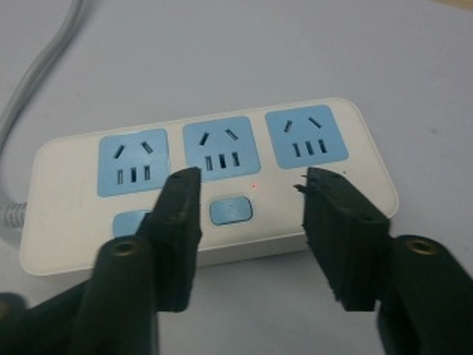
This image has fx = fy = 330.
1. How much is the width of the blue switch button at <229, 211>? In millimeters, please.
around 11 mm
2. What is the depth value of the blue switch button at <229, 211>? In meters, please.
around 0.141 m
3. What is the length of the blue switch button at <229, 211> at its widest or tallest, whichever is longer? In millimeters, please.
around 18 mm
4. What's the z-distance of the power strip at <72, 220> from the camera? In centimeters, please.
around 14.3 cm
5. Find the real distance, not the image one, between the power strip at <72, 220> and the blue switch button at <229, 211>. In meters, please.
around 0.069 m
